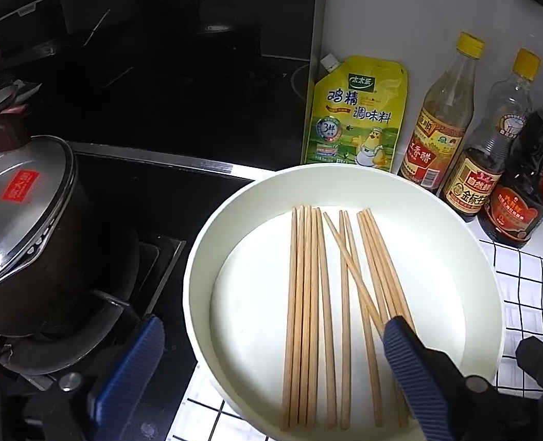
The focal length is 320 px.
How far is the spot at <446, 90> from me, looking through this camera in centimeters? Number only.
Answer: 30.1
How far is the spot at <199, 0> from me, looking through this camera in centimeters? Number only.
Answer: 27.9
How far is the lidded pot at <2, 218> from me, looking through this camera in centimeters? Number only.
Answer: 17.1
